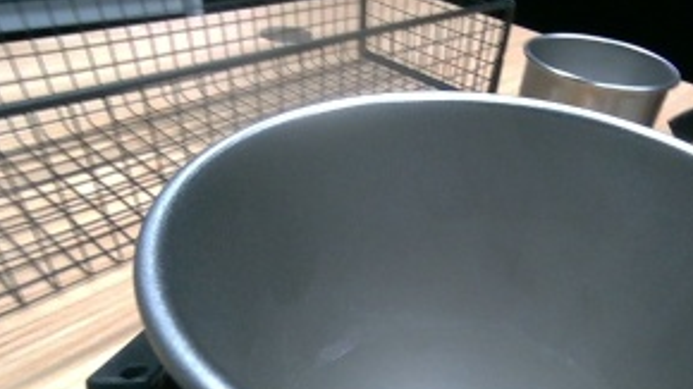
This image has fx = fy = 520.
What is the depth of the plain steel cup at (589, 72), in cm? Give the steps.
Physical size ≈ 6.7 cm
Opposite edges: (528, 58), (667, 91)
Apparent size = √((667 − 528)² + (91 − 58)²) = 143 px
Distance from the camera = focal length × physical size / apparent size = 520 × 6.7 / 143 = 24.4 cm
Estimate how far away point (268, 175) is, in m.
0.080
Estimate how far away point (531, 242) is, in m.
0.101
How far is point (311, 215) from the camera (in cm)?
9.0
